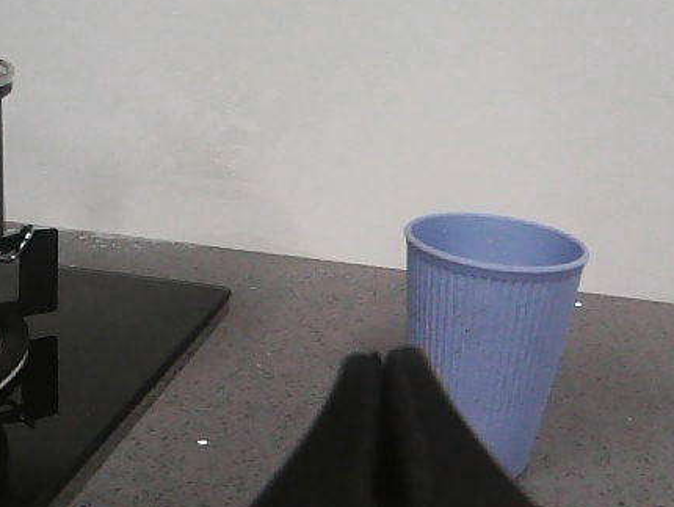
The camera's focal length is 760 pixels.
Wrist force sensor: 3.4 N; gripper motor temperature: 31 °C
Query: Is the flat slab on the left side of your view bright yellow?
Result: No, the flat slab on the left is black.
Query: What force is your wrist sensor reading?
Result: My wrist force sensor is reading 3.4 N.
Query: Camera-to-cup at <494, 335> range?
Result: around 312 mm
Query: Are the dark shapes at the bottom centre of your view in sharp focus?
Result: No, the dark shapes at the bottom centre are blurry.
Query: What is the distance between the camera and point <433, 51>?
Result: around 564 mm
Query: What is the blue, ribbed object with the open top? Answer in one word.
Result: Cup
